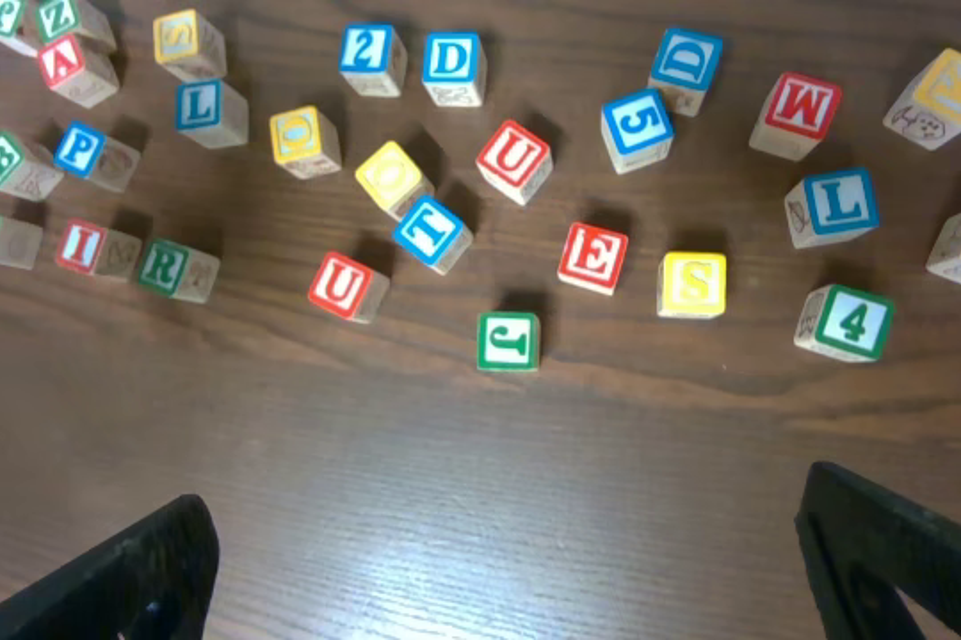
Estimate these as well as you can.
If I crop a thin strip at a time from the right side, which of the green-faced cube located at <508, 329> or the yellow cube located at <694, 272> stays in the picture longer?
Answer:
The green-faced cube
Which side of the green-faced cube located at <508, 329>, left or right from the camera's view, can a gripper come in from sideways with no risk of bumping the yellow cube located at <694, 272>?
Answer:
Left
